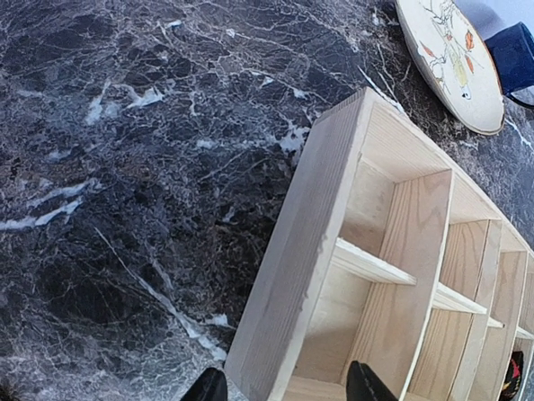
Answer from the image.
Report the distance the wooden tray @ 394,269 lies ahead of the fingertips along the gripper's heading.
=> About 67mm.
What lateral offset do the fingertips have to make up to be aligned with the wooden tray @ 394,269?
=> 57mm right.
